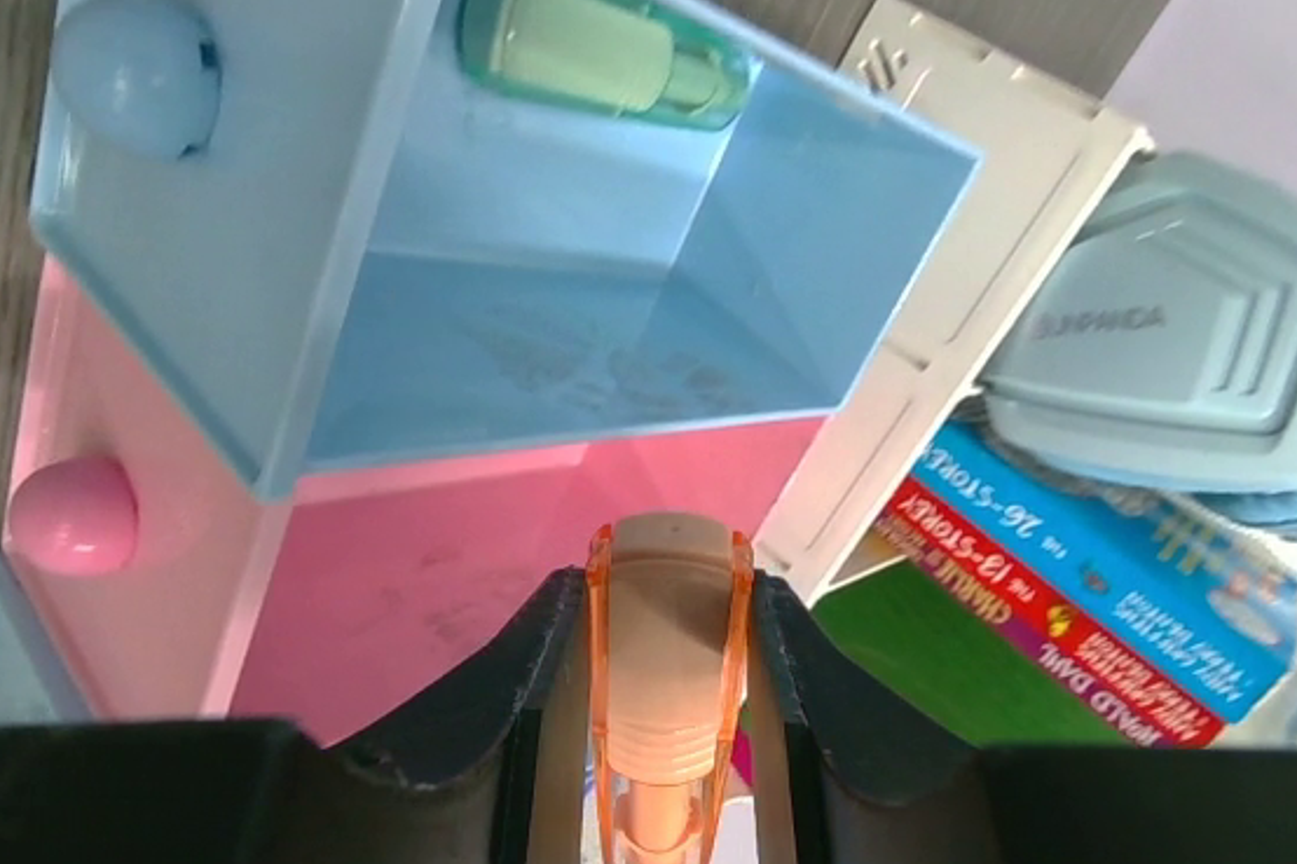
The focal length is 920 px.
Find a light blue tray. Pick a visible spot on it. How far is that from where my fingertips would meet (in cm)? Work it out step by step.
Where the fingertips would meet: at (672, 578), depth ≈ 14.9 cm
Light blue tray: at (401, 263), depth ≈ 19.2 cm
Forward = object depth - fingertip depth = 19.2 - 14.9 = 4.3 cm
Right of the fingertips ≈ -5.8 cm
Down from the fingertips ≈ -6.1 cm
Total distance = √(forward² + right² + down²) = √(4.3² + (-5.8)² + (-6.1)²) = 9.5 cm
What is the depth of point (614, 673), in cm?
14.9
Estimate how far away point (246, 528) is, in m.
0.12
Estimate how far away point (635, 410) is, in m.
0.19
